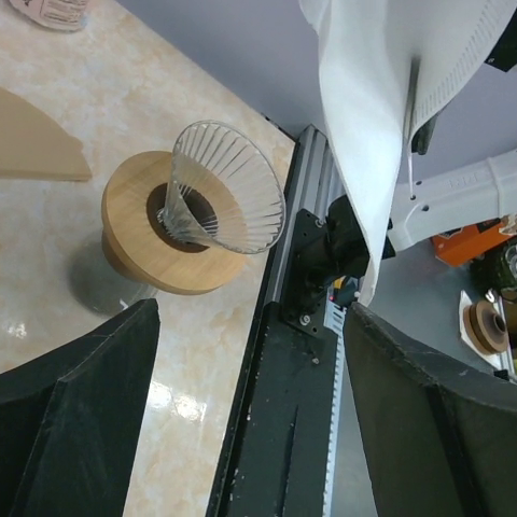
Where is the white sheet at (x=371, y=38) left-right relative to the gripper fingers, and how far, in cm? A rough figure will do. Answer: 3 centimeters right
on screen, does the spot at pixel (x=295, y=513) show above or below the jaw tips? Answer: below
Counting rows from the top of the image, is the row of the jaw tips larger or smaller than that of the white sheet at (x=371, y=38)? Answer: larger
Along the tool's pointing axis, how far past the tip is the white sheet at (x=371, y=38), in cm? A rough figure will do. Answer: roughly 4 centimeters
